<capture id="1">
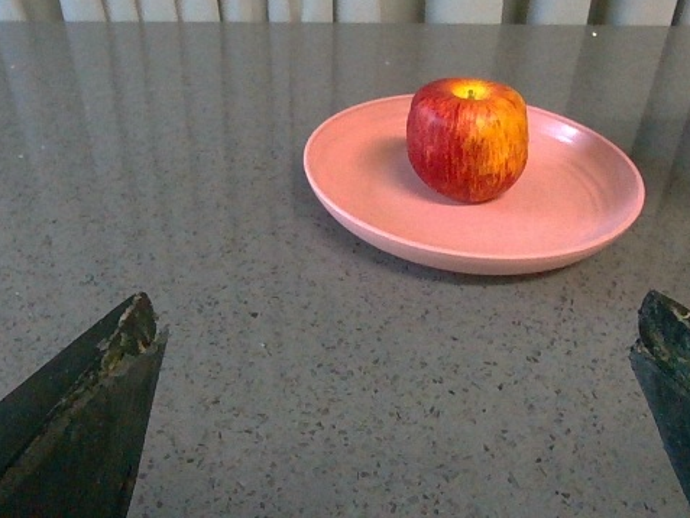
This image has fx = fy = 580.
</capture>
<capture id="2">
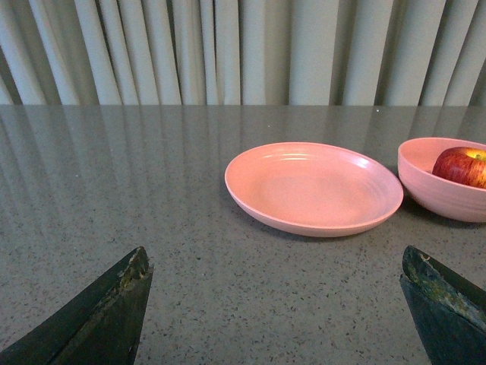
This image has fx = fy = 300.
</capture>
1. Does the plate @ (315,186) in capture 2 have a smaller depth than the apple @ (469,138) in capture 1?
No
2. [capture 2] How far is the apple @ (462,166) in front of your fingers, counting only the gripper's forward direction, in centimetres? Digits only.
19
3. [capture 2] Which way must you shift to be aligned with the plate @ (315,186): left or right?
right
